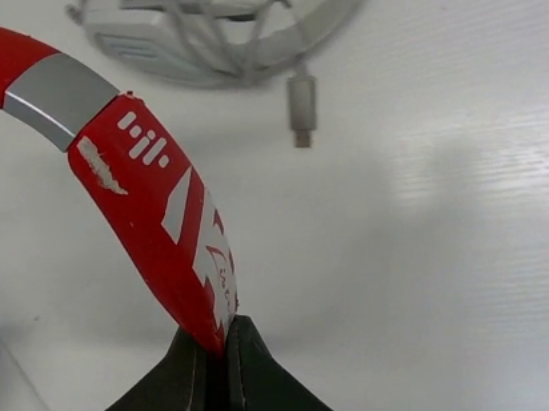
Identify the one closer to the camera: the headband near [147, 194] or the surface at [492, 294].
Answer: the headband near [147, 194]
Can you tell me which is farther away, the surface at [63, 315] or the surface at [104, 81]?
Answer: the surface at [63, 315]
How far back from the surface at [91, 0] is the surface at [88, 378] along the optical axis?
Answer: about 12.0 cm
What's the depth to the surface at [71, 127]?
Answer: about 9.0 cm
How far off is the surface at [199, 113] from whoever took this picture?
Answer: about 39.7 cm
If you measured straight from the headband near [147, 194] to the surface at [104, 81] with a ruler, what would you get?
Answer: about 2.4 cm
